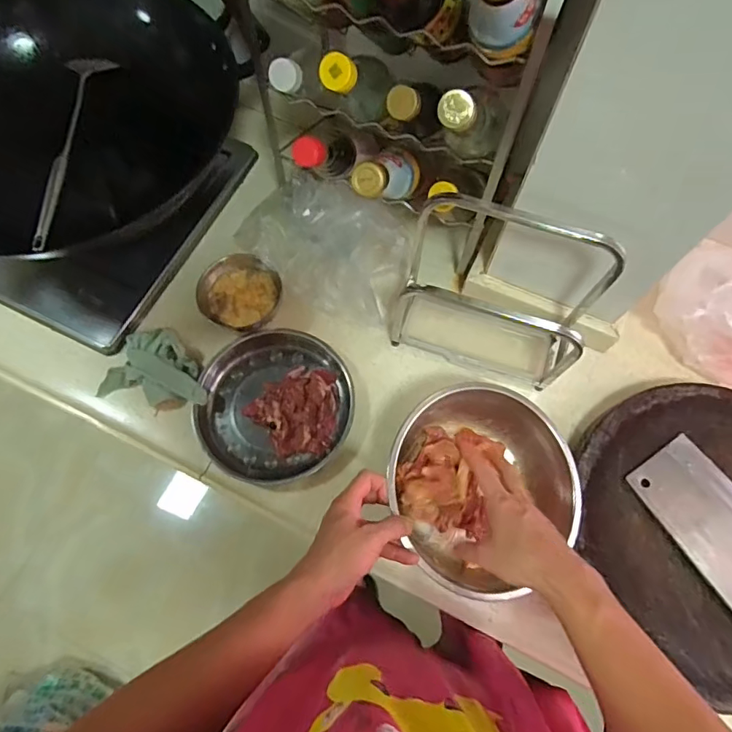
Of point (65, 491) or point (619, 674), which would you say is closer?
point (619, 674)

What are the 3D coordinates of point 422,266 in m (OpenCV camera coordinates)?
(0.084, -0.148, 0.731)

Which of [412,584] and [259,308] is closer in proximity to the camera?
[412,584]

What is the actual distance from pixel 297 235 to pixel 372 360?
0.207 meters

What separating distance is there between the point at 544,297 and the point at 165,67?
63.6 cm

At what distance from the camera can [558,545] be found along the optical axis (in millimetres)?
437

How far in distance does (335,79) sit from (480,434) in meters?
0.439

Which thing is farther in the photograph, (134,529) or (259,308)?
(134,529)

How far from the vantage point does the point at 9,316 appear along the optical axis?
1003mm

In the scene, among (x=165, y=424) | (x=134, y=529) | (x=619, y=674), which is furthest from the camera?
(x=134, y=529)

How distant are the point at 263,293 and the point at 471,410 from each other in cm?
33.6

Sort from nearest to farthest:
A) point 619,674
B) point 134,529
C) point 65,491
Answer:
point 619,674 < point 134,529 < point 65,491

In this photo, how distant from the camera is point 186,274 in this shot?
767 millimetres

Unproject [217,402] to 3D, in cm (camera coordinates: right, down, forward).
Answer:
(-20.4, 5.0, 67.8)

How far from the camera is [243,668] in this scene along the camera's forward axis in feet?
1.344

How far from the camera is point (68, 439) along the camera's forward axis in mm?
1517

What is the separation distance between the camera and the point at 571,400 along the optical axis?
2.273 feet

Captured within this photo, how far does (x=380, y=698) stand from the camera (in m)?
0.364

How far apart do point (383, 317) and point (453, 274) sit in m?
0.131

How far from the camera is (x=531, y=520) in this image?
45.9 cm

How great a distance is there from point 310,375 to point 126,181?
0.402 metres

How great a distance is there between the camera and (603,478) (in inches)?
23.55

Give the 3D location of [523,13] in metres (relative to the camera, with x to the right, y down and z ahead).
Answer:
(0.119, -0.268, 0.375)
